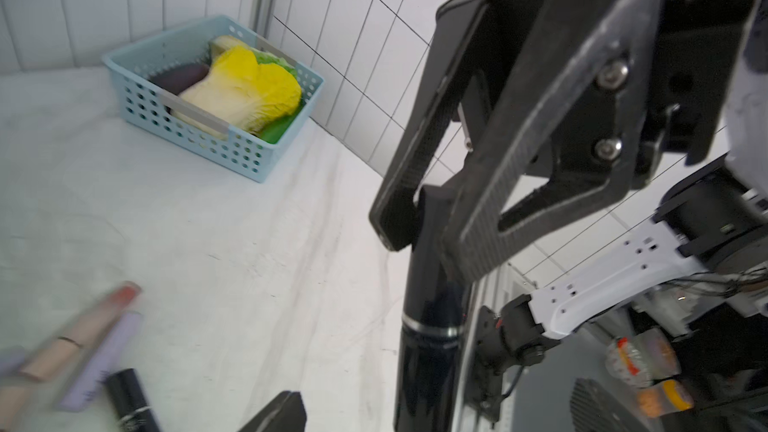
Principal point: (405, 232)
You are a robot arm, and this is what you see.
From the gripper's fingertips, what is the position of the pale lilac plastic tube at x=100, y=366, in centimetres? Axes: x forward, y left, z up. (15.4, 27.8, -5.4)
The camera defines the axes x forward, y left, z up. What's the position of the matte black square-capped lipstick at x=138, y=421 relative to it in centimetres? (23.9, 23.6, -14.4)
